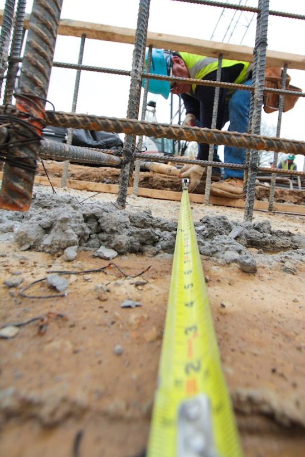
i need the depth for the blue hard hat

1.84 m

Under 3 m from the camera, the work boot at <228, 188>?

yep

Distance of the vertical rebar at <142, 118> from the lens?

1.51 m

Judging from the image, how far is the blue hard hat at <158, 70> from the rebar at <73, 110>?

0.64 m

